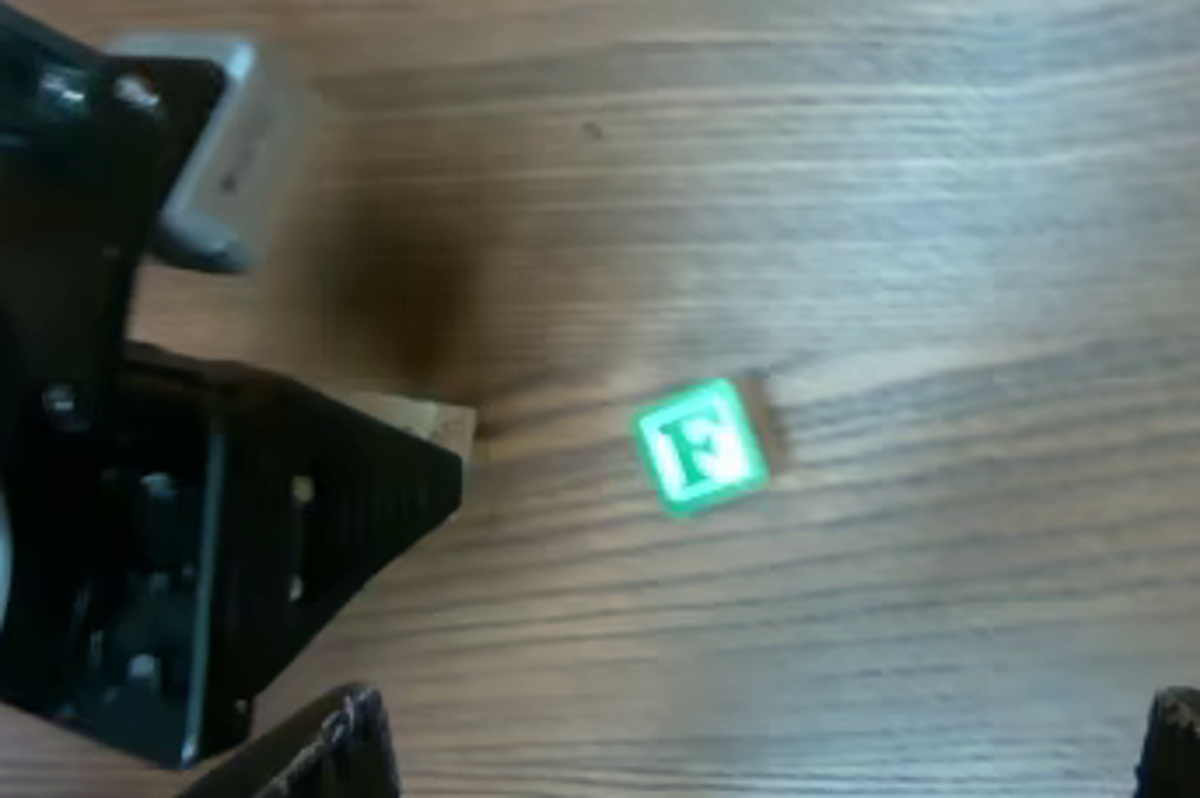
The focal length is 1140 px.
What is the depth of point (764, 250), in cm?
32.5
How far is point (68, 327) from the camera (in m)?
0.190
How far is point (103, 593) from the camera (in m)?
0.197
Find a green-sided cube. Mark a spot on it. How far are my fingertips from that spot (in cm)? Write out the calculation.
Where the fingertips would meet: pixel (758, 748), depth ≈ 9.5 cm
Green-sided cube: pixel (694, 435), depth ≈ 30.0 cm
Ahead = object depth - fingertip depth = 30.0 - 9.5 = 20.5 cm
Right of the fingertips ≈ -1.7 cm
Down from the fingertips ≈ -0.7 cm
Total distance = √(ahead² + right² + down²) = √(20.5² + (-1.7)² + (-0.7)²) = 20.6 cm
